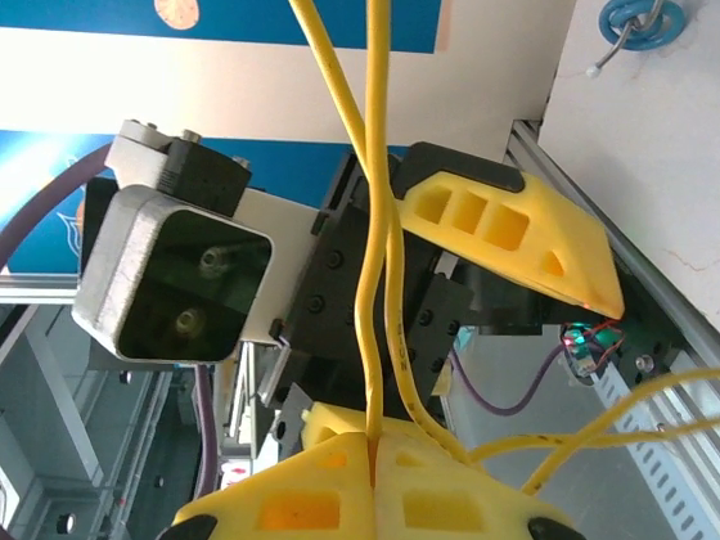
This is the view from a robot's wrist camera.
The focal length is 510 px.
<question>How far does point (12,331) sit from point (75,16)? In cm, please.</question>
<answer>Around 306.6 cm, point to point.</answer>
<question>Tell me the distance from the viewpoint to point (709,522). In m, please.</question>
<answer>The depth is 0.335 m.</answer>
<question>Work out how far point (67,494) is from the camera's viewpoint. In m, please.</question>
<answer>Depth: 4.378 m.</answer>
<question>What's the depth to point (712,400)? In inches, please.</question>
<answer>That's 13.2 in.</answer>
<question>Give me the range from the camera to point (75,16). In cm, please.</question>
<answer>Maybe 58.3 cm.</answer>
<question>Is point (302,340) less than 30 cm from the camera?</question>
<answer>Yep</answer>
